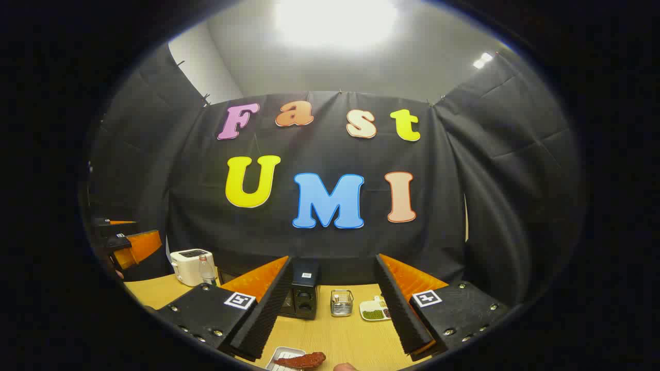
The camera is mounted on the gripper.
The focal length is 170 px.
Am I right that the surface at x=194, y=226 is closer to the camera than the surface at x=344, y=310, or not? Answer yes or no.
No.
Am I right that the surface at x=416, y=128 is closer to the camera than the surface at x=212, y=238, or not? Answer yes or no.
No.
How far away from the viewer does the surface at x=332, y=146 sit? Use centimeters.
87.2
Tell me how far into the scene the surface at x=463, y=232 sits, measured from the camera. Use centimeters.
69.3
Depth of the surface at x=359, y=162 from the viewer? Use centimeters.
85.4
Measure the surface at x=359, y=162 to the surface at x=463, y=232, straight line. Use centimeters.
76.8
